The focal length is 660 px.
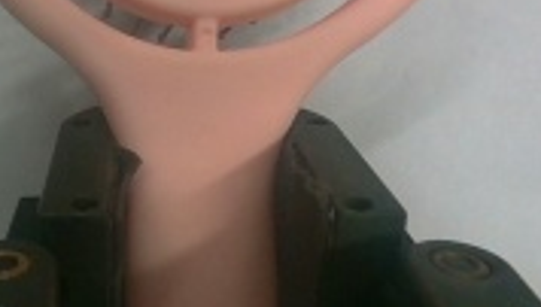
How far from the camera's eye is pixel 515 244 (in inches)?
5.05

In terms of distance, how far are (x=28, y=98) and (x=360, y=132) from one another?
6.0 centimetres

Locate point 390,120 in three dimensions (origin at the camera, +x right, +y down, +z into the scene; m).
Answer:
(0.021, -0.006, 0.125)

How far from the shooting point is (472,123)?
0.13 meters

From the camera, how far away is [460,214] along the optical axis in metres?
0.13

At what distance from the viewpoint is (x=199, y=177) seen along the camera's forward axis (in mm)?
79

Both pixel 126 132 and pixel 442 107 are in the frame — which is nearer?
pixel 126 132

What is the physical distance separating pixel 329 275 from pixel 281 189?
0.01m

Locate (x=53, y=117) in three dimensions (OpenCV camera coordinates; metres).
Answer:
(-0.039, -0.007, 0.113)

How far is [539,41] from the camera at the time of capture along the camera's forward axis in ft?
0.43

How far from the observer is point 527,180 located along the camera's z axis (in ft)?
0.42

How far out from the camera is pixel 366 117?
4.89 inches

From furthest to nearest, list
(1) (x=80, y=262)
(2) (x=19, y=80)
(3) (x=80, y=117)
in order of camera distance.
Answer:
(2) (x=19, y=80) > (3) (x=80, y=117) > (1) (x=80, y=262)

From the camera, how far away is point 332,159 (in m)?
0.08

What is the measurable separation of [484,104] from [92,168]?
81mm

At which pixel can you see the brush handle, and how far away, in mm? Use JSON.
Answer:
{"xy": [202, 278], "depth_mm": 81}

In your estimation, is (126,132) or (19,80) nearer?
(126,132)
